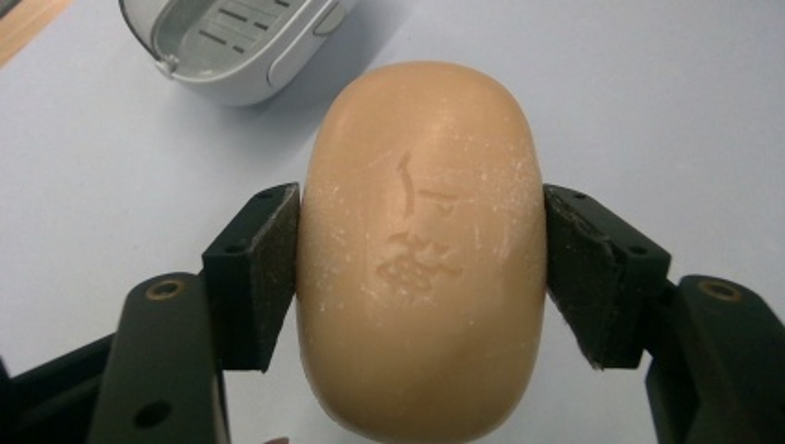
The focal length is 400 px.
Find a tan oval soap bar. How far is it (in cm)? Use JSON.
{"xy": [421, 250], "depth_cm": 7.7}
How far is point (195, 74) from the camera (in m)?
0.18
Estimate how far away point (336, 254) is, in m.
0.08
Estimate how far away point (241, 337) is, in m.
0.07
